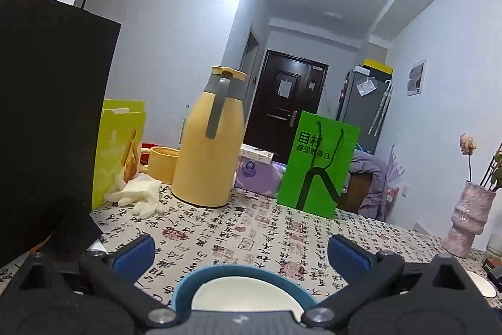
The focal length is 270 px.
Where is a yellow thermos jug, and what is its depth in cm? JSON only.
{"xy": [214, 131], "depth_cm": 56.2}
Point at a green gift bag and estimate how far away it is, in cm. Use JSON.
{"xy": [320, 157], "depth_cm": 74.7}
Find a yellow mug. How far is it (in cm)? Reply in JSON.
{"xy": [162, 163], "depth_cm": 69.3}
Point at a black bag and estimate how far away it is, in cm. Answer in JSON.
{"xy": [33, 58], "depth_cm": 21.9}
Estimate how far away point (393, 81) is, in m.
2.954
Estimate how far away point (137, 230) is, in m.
0.434
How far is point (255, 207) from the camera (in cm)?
70.5
